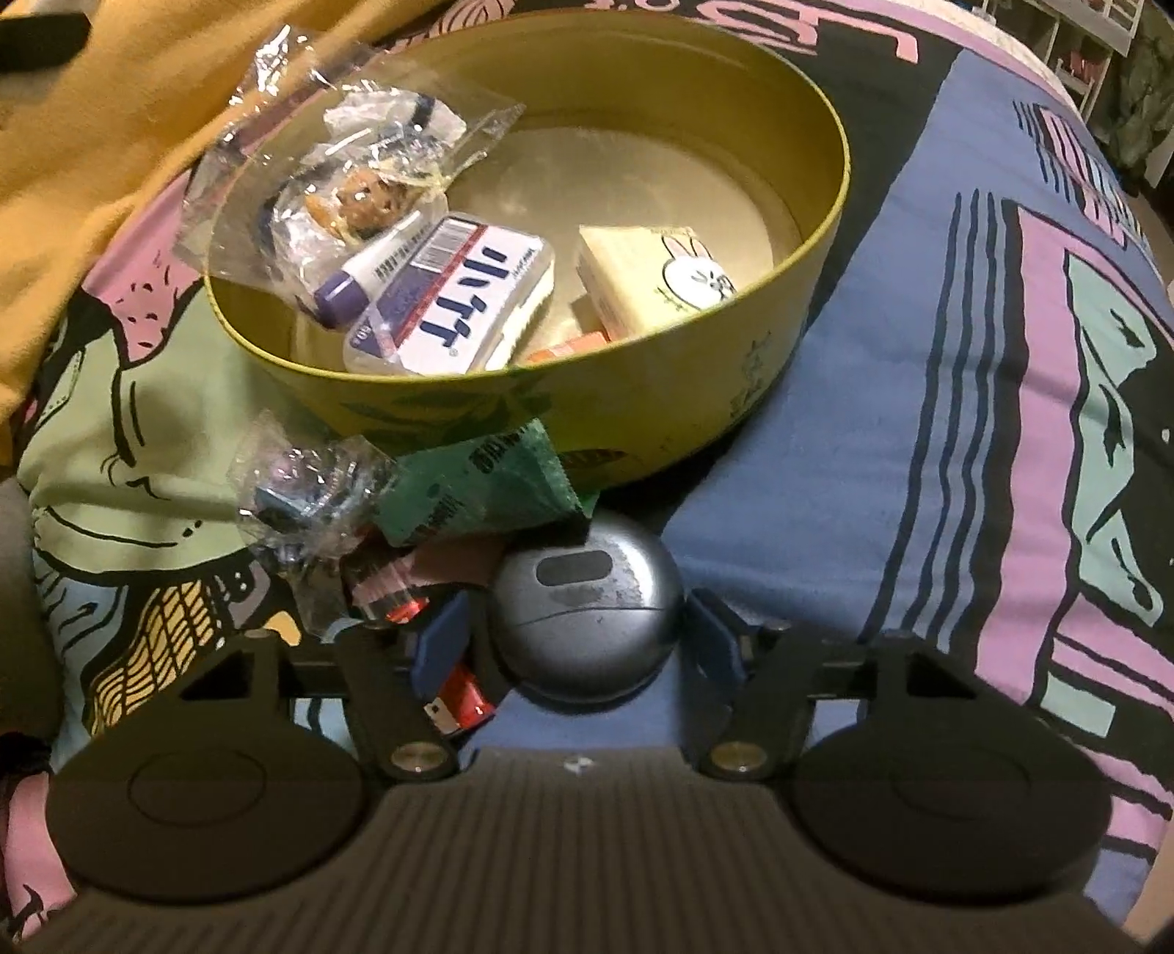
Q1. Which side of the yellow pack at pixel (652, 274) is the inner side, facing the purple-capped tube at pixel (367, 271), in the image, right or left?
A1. Left.

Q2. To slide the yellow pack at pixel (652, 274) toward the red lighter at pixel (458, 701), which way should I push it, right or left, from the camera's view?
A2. Left.

